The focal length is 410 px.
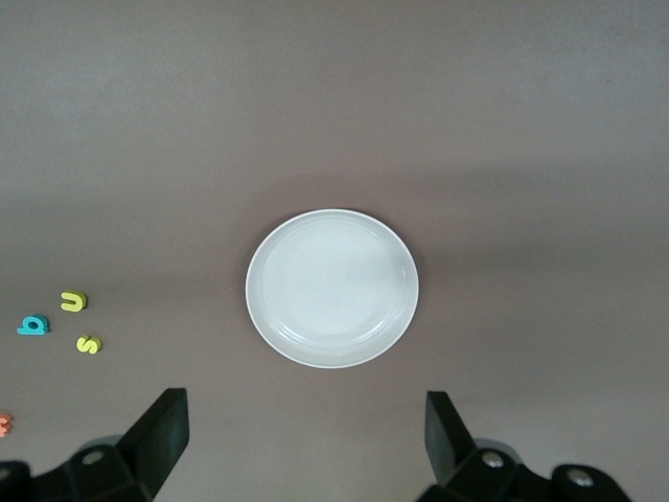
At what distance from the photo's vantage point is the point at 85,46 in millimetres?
399

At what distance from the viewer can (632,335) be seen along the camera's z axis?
1.706ft

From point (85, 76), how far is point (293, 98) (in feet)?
0.69

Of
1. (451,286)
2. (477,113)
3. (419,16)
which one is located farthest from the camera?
(451,286)

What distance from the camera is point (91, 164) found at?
0.43m

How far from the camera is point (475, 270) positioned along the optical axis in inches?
19.11

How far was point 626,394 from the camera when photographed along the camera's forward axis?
547mm

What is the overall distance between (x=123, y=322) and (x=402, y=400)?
37.1cm

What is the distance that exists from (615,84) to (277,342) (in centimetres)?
46.9

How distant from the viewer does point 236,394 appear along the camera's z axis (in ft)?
1.74

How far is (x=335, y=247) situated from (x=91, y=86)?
30.3 cm

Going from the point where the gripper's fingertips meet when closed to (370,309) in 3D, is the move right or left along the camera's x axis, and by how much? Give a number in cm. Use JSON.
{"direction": "right", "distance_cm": 5.1}

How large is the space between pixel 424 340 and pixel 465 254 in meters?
0.12

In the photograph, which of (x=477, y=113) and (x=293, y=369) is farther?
(x=293, y=369)

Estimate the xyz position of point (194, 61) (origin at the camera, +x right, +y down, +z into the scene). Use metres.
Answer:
(-0.144, -0.194, 0.406)

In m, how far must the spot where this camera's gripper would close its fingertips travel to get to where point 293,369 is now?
0.37

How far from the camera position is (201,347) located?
1.666ft

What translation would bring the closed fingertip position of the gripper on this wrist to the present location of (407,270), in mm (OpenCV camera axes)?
(91, -40, 300)

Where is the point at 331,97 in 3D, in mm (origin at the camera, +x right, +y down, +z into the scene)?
(-5, -161, 421)

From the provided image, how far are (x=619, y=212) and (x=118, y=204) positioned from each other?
1.884 ft

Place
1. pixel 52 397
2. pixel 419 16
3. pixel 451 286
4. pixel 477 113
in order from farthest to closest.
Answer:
pixel 52 397, pixel 451 286, pixel 477 113, pixel 419 16

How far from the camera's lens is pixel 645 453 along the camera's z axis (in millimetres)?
579

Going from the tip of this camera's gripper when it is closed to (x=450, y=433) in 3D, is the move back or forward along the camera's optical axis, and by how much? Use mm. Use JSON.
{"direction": "back", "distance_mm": 46}

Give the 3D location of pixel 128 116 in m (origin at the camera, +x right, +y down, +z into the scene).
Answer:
(-0.219, -0.142, 0.420)

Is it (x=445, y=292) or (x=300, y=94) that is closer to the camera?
(x=300, y=94)

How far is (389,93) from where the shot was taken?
16.57 inches

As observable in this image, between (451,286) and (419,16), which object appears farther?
(451,286)
